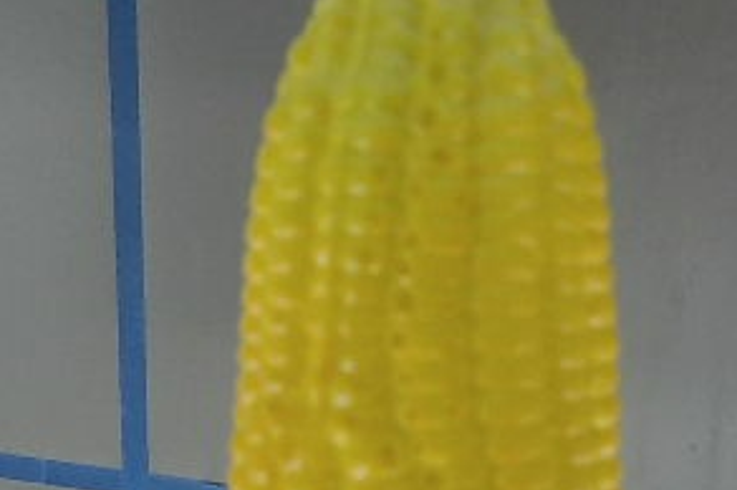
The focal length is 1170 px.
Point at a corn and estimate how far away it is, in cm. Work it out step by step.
Position in the image: (427, 415)
Edges: (241, 354), (617, 354)
Apparent size = 617 − 241 = 376 px
True size ≈ 4.3 cm
Distance from the camera = focal length × true size / apparent size = 1170 × 4.3 / 376 = 13.4 cm
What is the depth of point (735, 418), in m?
0.35
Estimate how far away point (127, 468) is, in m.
0.41
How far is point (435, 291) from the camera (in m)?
0.12
